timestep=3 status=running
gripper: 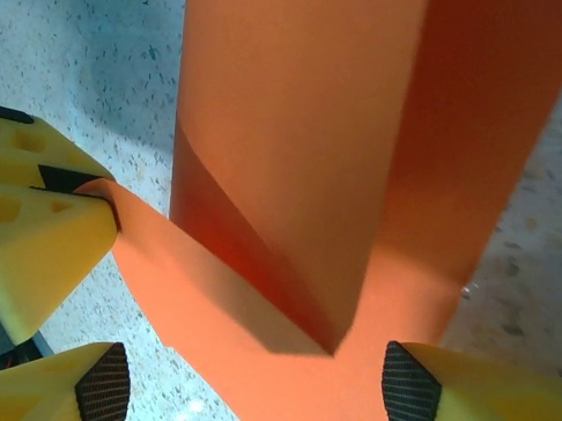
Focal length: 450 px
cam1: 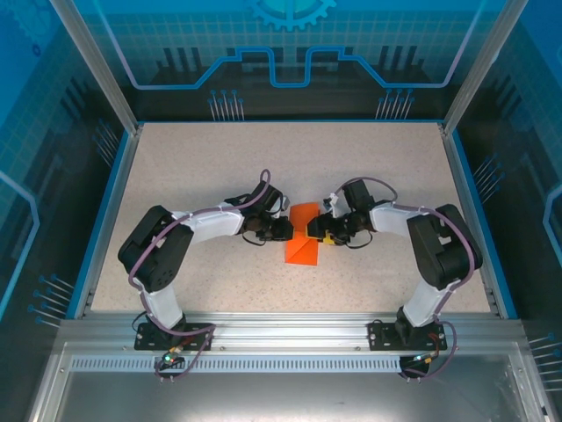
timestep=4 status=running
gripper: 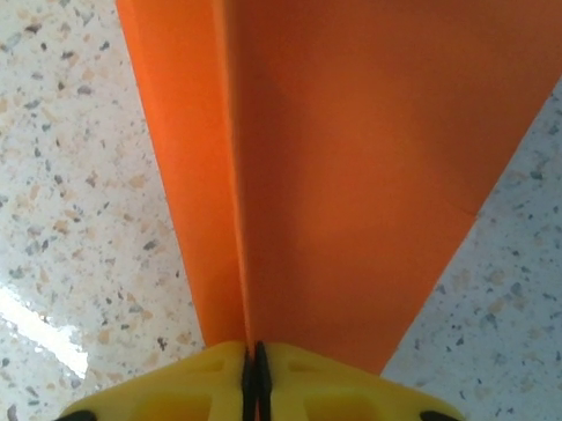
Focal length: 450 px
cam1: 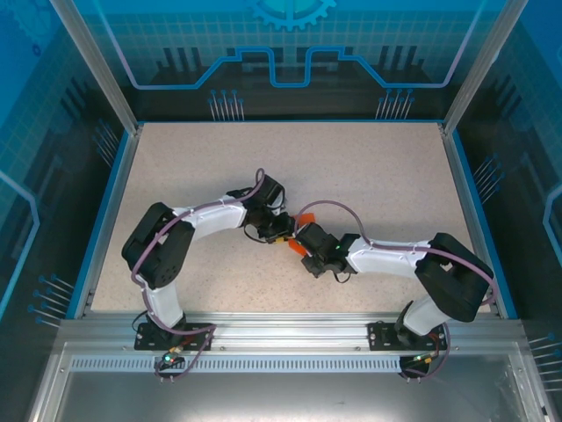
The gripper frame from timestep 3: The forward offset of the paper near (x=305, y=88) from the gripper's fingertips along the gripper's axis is 3.5 cm.
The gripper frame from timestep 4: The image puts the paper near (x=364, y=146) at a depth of 10.3 cm.
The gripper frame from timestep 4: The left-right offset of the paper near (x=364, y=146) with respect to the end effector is 2.5 cm to the right.
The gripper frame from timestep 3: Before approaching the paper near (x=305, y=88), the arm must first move 1.1 cm to the right and 4.9 cm up.
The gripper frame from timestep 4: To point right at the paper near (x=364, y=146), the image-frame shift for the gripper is up.
